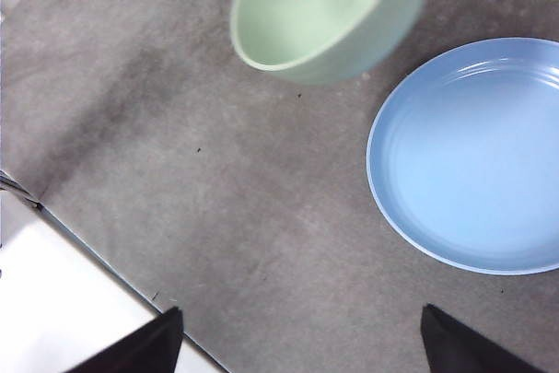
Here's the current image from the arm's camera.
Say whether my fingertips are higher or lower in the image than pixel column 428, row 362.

higher

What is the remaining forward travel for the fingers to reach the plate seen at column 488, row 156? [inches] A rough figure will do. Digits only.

9

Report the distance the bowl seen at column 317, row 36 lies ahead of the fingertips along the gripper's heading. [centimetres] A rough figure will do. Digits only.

28

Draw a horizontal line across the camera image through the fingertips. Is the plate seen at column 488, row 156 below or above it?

above

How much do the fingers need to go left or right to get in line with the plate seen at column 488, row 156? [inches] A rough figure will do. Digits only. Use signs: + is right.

+6

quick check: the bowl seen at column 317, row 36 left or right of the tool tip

right

